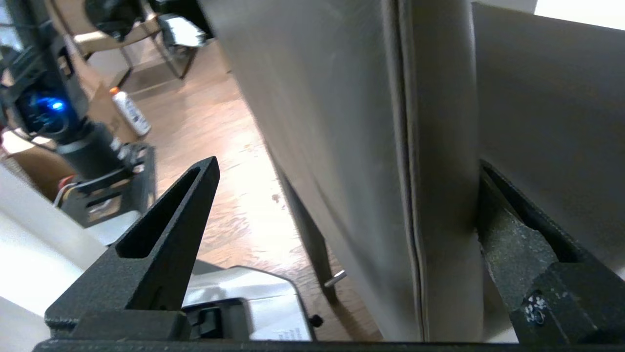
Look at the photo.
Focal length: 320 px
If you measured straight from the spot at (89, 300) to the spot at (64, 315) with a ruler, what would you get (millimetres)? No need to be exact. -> 5 mm.
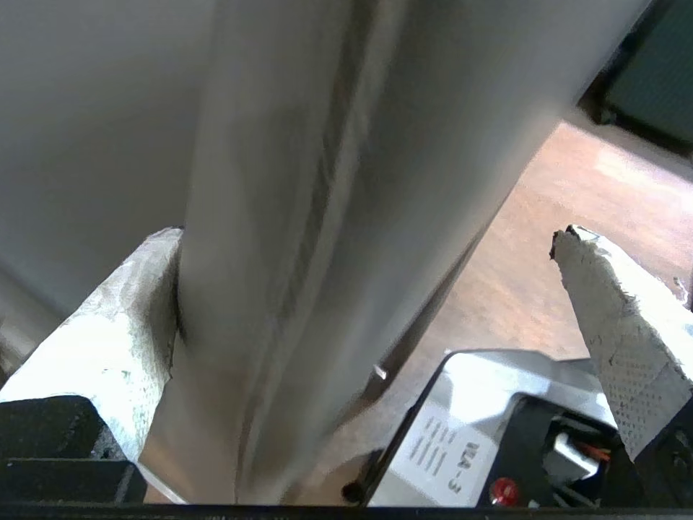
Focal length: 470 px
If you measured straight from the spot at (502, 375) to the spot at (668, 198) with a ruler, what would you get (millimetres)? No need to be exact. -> 1204 mm.
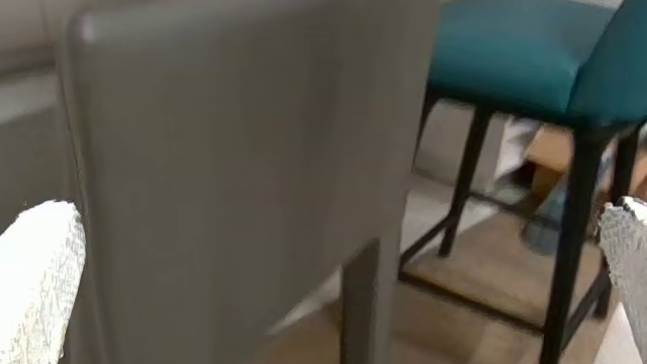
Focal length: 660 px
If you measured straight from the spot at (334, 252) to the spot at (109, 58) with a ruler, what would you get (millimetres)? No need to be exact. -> 271 mm.
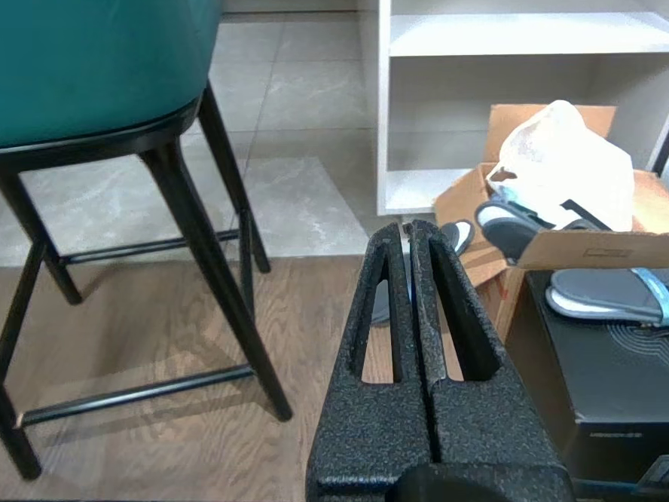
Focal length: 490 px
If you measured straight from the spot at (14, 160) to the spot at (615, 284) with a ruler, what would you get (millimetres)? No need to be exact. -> 676 mm.
